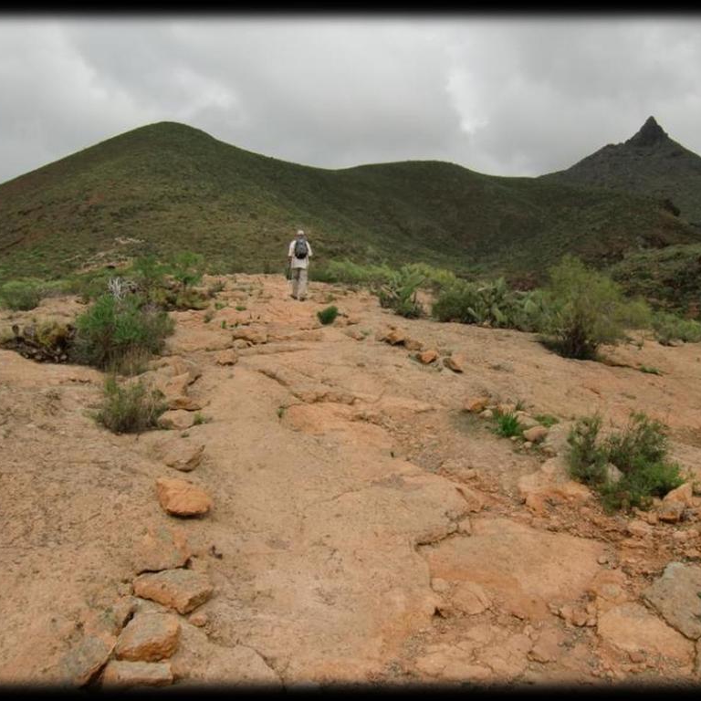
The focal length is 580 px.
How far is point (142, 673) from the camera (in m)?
2.447
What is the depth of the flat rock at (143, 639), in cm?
261.1
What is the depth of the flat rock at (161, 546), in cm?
329.3
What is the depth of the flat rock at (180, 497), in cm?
377.3
